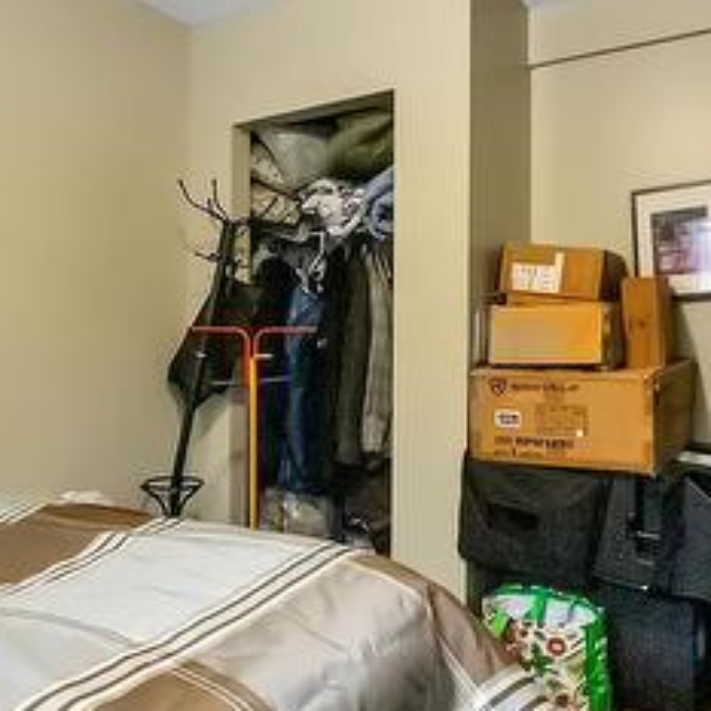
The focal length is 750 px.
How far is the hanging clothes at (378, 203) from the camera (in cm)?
277.5
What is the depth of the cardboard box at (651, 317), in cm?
239.3
